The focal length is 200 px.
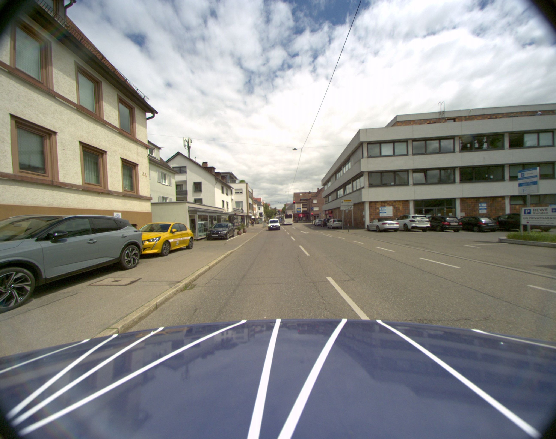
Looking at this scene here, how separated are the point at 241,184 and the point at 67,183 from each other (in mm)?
42528

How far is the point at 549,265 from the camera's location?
19.5 ft

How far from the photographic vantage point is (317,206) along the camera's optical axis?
75.9m

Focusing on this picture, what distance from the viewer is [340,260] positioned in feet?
24.4

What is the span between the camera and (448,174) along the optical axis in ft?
89.9

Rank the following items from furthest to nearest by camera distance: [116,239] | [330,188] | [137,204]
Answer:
[330,188], [137,204], [116,239]

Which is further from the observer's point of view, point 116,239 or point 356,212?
point 356,212

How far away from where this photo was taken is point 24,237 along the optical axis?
4.60 metres

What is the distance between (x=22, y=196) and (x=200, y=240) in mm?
11227

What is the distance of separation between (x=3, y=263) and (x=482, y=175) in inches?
1526

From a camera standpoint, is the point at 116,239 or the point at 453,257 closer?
the point at 116,239

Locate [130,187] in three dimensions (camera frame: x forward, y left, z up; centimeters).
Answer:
(982, 745, 171)

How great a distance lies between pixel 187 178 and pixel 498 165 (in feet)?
136

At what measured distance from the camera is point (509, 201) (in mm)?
22738

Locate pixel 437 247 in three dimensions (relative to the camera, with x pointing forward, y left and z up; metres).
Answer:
(9.85, -7.98, -1.30)

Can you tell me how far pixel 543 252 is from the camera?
7.59 meters

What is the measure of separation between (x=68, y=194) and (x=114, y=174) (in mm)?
2210

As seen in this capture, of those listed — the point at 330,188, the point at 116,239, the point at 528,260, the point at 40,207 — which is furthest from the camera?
the point at 330,188

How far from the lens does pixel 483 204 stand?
23.0m

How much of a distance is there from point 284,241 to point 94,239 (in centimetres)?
1151

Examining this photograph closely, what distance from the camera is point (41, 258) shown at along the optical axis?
362cm

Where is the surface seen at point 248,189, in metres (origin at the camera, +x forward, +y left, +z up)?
(48.51, 7.68, 8.05)

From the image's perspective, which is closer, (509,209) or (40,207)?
(40,207)
